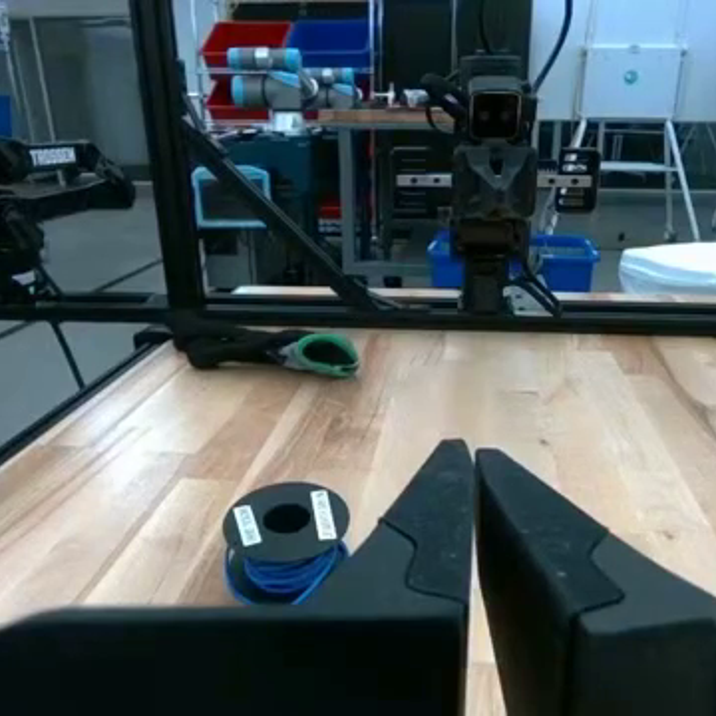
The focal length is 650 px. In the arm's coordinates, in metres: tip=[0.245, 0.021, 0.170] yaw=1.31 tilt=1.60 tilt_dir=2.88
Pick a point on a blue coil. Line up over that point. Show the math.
Blue coil: pixel (287, 579)
Where the gripper would land: below the picture
Error right in the picture ≈ -0.074 m
Error up in the picture ≈ 0.174 m
Picture right, in the arm's axes = (cos(yaw), sin(yaw)) = (cos(1.31), sin(1.31)) = (0.258, 0.966)
Picture up, in the arm's axes = (-sin(yaw), cos(yaw)) = (-0.966, 0.258)
Move = error right × picture right + error up × picture up = -0.074 × (0.258, 0.966) + 0.174 × (-0.966, 0.258) = (-0.187, -0.027) m
Target = tip + move = (0.245, 0.021) + (-0.187, -0.027) = (0.058, -0.006) m
Distance to move = √((-0.187)² + (-0.027)²) = 0.189 m
Already lined up (within 0.02 m)? 0.189 ≥ 0.02, so no
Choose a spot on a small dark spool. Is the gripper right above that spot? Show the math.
Small dark spool: pixel (279, 504)
Where the gripper would land: below the picture
Error right in the picture ≈ -0.085 m
Error up in the picture ≈ 0.214 m
Picture right, in the arm's axes = (cos(yaw), sin(yaw)) = (cos(1.31), sin(1.31)) = (0.258, 0.966)
Picture up, in the arm's axes = (-sin(yaw), cos(yaw)) = (-0.966, 0.258)
Move = error right × picture right + error up × picture up = -0.085 × (0.258, 0.966) + 0.214 × (-0.966, 0.258) = (-0.229, -0.027) m
Target = tip + move = (0.245, 0.021) + (-0.229, -0.027) = (0.016, -0.006) m
Distance to move = √((-0.229)² + (-0.027)²) = 0.231 m
Lined up (within 0.02 m)? 0.231 ≥ 0.02, so no
